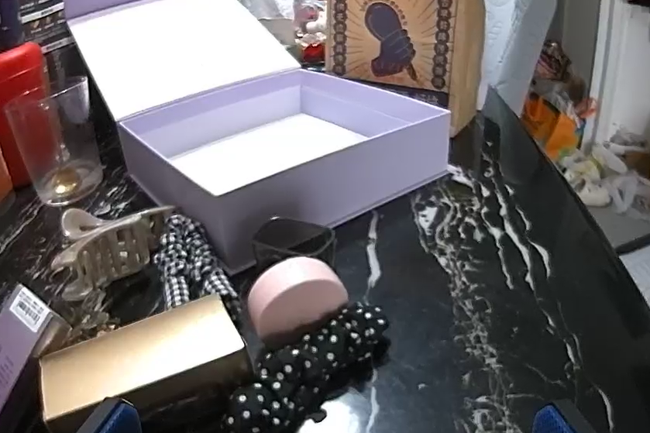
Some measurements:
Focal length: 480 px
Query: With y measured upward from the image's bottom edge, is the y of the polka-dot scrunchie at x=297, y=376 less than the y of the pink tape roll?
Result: yes
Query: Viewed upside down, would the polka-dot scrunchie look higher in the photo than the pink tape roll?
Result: yes
